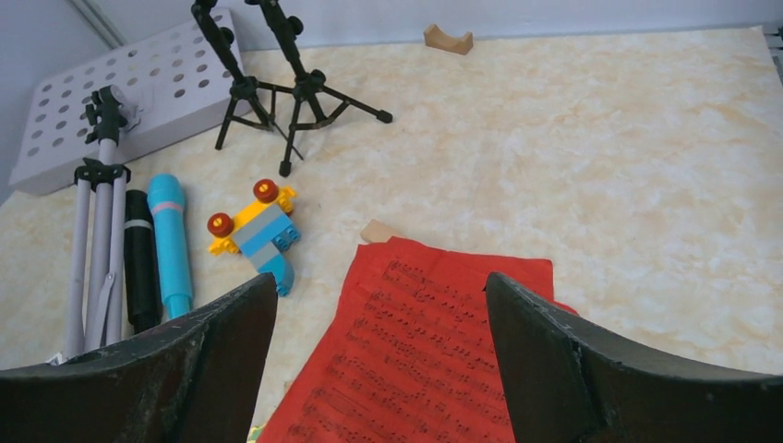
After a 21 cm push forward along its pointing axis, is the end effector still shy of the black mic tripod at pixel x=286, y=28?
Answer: yes
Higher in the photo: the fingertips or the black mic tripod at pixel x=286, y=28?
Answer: the black mic tripod at pixel x=286, y=28
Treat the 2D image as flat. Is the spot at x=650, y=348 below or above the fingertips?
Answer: below
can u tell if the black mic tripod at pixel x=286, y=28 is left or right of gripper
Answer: left
